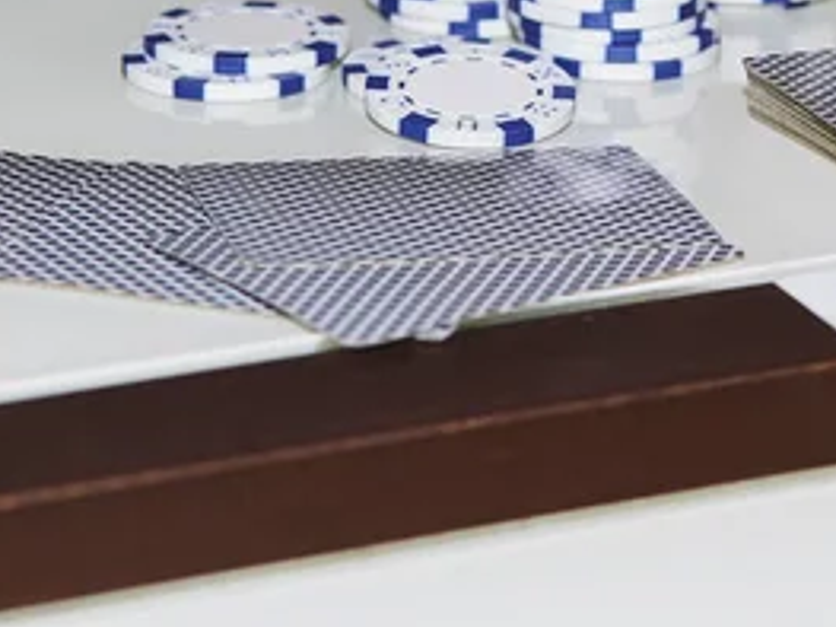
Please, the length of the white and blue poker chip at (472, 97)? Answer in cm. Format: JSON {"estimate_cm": 3.8}
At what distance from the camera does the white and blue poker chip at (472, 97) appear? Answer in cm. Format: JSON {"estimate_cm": 85.3}
